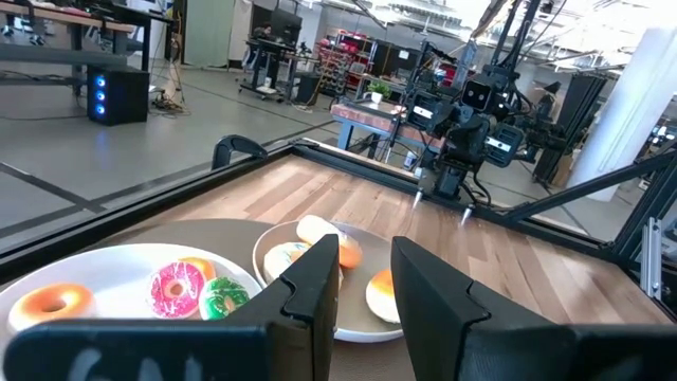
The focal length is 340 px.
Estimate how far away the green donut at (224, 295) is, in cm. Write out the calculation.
Real size ≈ 3.6 cm
Opposite edges: (200, 311), (237, 284)
Size in pixels = √((237 − 200)² + (311 − 284)²) = 46 px
Depth = focal length × real size ÷ size in pixels = 340 × 3.6 ÷ 46 = 26.6 cm
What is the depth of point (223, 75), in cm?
658.1
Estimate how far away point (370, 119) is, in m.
1.928
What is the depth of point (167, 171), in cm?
276.5
